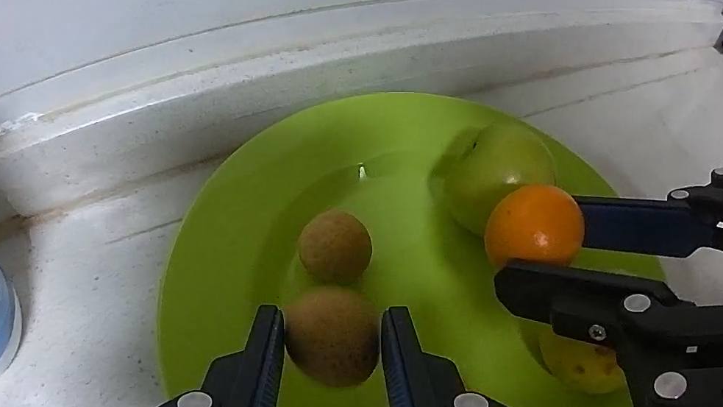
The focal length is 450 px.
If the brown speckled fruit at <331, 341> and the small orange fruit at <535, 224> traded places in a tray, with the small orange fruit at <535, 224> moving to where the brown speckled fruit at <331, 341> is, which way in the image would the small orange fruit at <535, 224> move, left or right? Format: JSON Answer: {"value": "left"}
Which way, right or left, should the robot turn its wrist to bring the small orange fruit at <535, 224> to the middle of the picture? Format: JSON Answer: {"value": "right"}
